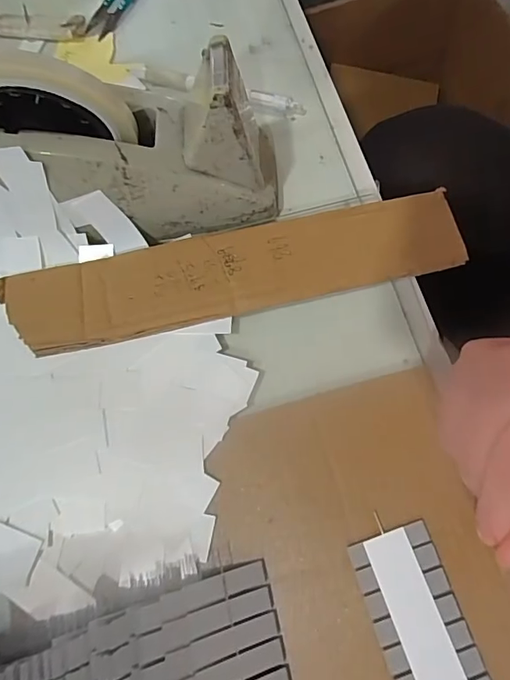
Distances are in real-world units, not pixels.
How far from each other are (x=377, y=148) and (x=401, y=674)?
0.317 m

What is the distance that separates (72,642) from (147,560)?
0.046 m

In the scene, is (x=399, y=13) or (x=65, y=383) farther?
(x=399, y=13)

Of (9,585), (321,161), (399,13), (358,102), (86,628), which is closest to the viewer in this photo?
(86,628)

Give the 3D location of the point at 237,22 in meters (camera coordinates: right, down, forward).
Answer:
(-0.015, -0.271, 0.373)

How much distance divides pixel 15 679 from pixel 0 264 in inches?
8.48

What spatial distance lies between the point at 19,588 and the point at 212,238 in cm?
20.3

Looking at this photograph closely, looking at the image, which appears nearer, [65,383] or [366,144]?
[65,383]

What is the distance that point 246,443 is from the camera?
0.866ft

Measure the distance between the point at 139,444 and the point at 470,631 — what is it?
0.591 feet

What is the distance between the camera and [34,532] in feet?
0.843

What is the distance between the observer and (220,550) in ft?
0.800

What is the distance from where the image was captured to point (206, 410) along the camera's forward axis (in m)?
0.271

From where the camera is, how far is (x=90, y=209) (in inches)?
11.01

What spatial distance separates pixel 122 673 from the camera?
0.212 m

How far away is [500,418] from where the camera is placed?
0.651ft

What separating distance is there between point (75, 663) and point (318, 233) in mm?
232

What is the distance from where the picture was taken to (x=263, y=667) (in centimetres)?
22.7

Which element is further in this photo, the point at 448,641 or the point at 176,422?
the point at 176,422

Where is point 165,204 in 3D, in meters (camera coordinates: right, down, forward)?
(-0.053, -0.084, 0.284)

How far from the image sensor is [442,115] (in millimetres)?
339

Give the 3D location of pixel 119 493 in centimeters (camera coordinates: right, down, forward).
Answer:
(-6.8, 7.6, 25.9)

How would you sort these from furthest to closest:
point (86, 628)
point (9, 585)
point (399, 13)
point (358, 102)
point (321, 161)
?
1. point (358, 102)
2. point (399, 13)
3. point (321, 161)
4. point (9, 585)
5. point (86, 628)
